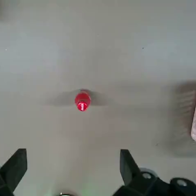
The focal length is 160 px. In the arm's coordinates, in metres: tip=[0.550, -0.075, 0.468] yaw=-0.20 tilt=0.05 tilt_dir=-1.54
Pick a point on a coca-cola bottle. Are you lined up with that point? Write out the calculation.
Coca-cola bottle: at (82, 101)
Going straight down, the gripper lands at: (80, 96)
Offset right in the image ≈ 0.006 m
Offset up in the image ≈ -0.007 m
Image right, in the arm's axes = (cos(yaw), sin(yaw)) = (cos(-0.20), sin(-0.20)) = (0.980, -0.199)
Image up, in the arm's axes = (-sin(yaw), cos(yaw)) = (0.199, 0.980)
Move = offset right × image right + offset up × image up = 0.006 × (0.980, -0.199) + (-0.007) × (0.199, 0.980) = (0.004, -0.008) m
New position = tip + move = (0.550, -0.075) + (0.004, -0.008) = (0.554, -0.083) m
Length of the move = √(0.004² + (-0.008)²) = 0.009 m
Lined up (within 0.02 m)? 0.009 < 0.02, so yes
